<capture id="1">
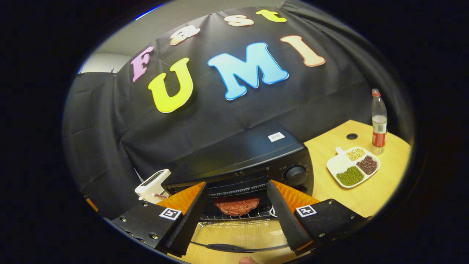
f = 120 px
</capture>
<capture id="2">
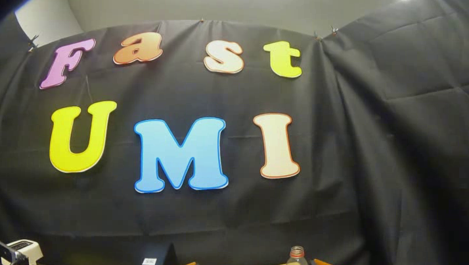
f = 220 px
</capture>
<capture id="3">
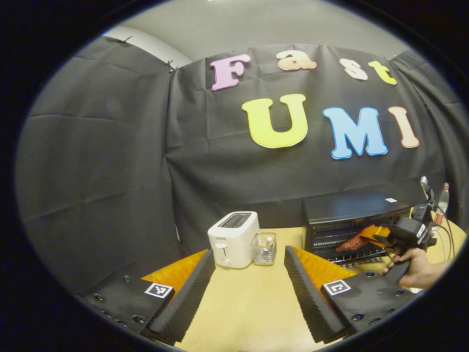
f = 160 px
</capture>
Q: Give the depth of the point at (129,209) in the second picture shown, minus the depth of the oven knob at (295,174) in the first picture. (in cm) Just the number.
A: 47.4
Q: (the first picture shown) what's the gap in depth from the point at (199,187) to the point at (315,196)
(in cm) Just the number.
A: 7.6
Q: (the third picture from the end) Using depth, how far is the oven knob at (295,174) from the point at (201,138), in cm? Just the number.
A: 51.2
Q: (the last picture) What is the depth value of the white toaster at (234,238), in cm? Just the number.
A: 44.4
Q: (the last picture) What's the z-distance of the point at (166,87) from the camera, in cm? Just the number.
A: 90.2
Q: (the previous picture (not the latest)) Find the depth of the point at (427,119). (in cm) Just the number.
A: 53.9
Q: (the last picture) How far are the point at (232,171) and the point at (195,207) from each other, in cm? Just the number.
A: 34.5
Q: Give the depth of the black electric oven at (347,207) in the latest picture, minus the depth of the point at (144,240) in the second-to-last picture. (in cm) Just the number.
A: -20.6
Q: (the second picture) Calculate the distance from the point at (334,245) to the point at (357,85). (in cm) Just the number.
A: 84.8
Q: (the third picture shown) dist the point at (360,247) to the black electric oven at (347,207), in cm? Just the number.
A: 16.3
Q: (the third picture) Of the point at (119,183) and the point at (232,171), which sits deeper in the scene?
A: point at (232,171)
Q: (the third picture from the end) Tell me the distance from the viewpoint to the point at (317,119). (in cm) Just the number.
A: 48.2
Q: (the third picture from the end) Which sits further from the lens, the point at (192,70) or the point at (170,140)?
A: point at (170,140)
